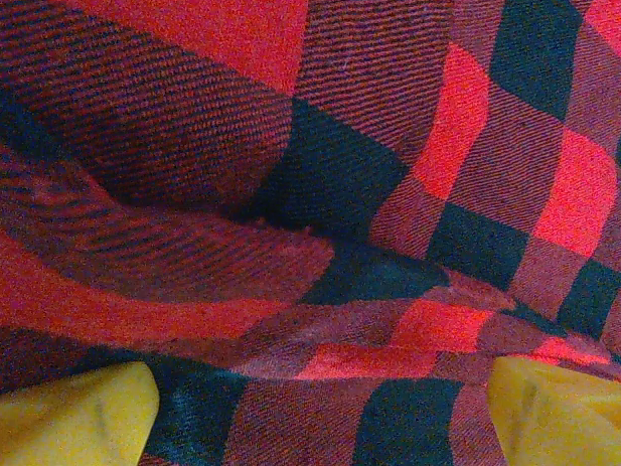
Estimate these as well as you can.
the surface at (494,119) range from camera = 11.9 centimeters
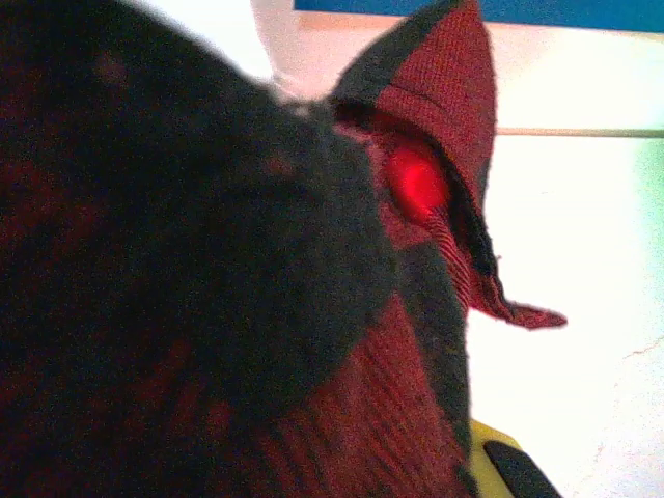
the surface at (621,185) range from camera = 43.2 centimeters
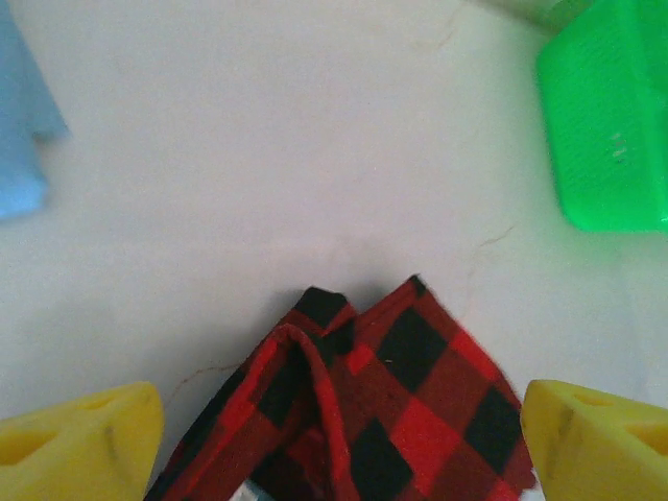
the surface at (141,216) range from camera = 20.1 centimeters
